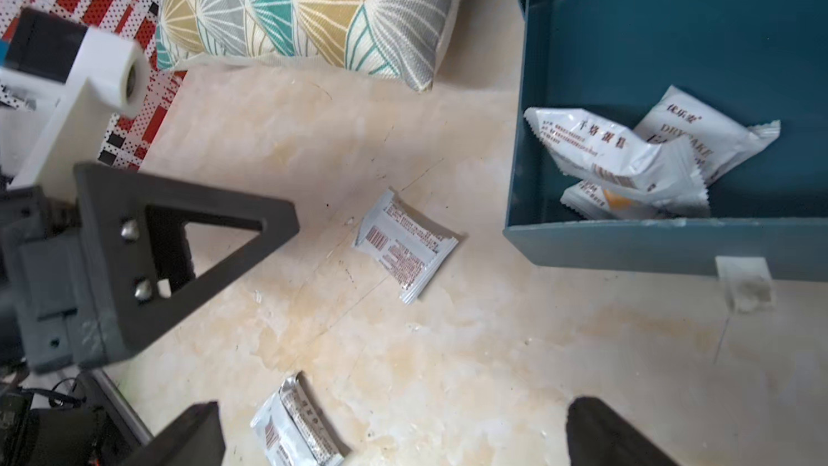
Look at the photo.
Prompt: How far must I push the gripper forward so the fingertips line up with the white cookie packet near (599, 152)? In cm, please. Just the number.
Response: 11.6

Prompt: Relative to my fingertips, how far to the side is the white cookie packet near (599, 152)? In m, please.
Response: right 0.102

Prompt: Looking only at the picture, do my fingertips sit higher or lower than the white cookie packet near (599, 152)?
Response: lower

